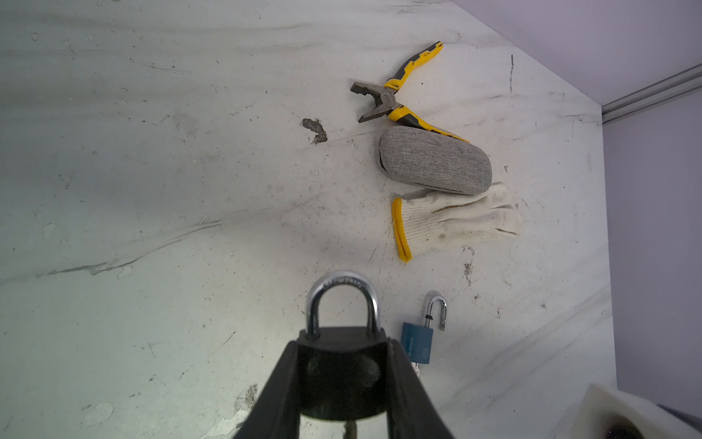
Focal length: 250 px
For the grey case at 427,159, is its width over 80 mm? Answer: no
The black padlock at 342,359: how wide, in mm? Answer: 30 mm, roughly.
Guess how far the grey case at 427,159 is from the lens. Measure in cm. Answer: Looks like 27.5 cm.
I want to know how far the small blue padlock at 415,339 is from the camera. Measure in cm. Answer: Somewhere near 26.5 cm.
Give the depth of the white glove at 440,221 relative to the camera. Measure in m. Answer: That's 0.296 m.
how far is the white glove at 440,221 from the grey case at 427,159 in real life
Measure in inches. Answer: I'd say 2.8 in.
